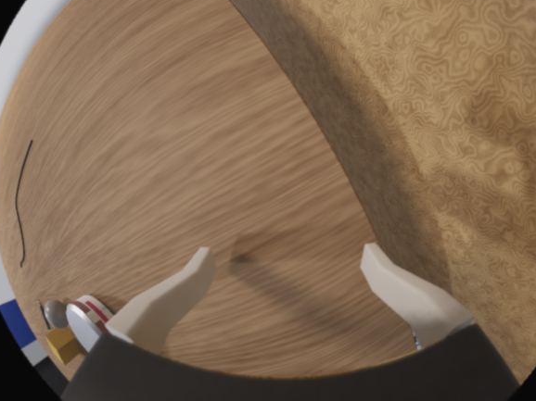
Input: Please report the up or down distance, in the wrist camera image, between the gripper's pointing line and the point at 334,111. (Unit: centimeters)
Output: 10.7 centimeters up in the tool frame.
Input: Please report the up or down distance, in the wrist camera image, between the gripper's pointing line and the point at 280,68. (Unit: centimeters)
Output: 11.4 centimeters up in the tool frame.
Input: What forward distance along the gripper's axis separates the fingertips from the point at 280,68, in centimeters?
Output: About 4.7 centimeters, forward only.
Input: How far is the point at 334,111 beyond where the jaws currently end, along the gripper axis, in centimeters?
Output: It's 27.3 centimeters.
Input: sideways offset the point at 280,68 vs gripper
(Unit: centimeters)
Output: My estimate is 0.5 centimeters left.
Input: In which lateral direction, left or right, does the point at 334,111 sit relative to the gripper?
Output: From what I can see, right.
